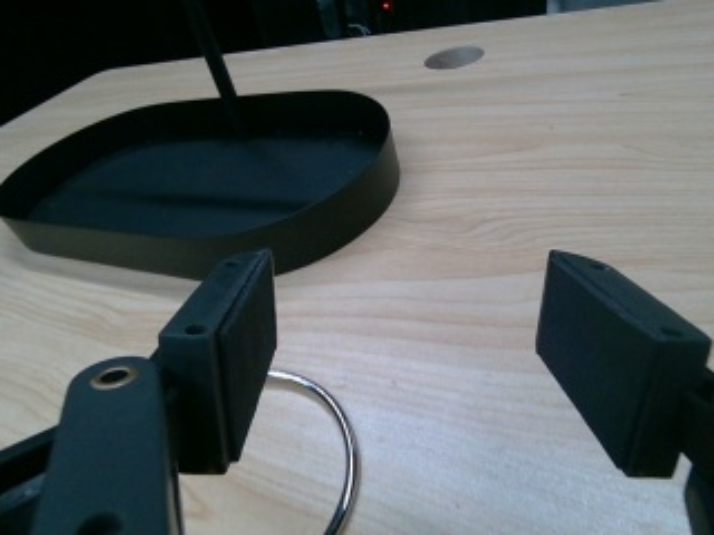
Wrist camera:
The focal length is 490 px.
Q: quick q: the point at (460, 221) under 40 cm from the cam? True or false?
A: true
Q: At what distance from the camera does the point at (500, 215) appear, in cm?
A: 23.2 cm
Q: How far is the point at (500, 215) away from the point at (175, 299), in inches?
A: 6.5 in
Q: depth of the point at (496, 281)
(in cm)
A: 20.0 cm
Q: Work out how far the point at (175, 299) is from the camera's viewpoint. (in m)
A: 0.244 m
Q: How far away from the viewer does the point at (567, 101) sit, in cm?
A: 30.3 cm
